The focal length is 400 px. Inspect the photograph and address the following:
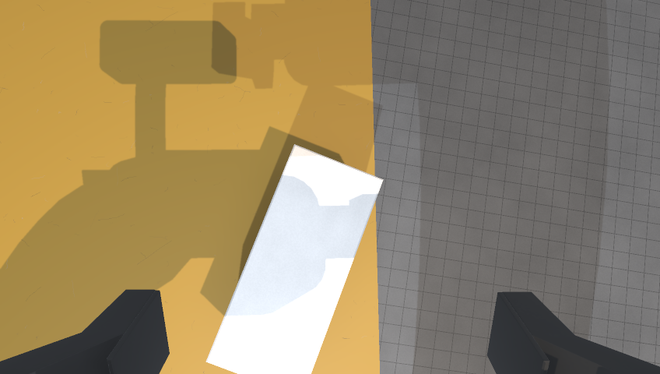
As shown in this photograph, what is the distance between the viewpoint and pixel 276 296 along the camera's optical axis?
0.199 meters

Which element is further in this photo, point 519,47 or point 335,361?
point 519,47

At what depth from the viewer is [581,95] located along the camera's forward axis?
30.9cm

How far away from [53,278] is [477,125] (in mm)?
312

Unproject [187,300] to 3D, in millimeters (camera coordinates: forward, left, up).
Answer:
(271, 96, -76)

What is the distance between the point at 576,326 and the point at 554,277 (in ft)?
0.121

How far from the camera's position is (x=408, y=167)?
0.292 m

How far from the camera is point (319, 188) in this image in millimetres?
206

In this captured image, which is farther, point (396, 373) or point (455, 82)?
point (455, 82)

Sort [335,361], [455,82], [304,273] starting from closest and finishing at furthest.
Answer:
[304,273], [335,361], [455,82]

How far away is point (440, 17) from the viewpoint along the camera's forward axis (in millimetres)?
307

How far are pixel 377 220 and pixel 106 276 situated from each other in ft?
0.613

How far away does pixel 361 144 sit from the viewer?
29.1 cm

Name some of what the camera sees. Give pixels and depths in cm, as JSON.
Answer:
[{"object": "block", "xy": [296, 267], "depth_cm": 20.1}]

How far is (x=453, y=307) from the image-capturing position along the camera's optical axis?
0.284 m

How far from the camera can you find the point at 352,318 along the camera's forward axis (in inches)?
10.94

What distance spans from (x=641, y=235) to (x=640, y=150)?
0.064 m

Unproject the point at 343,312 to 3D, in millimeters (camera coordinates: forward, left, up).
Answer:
(278, -9, -86)
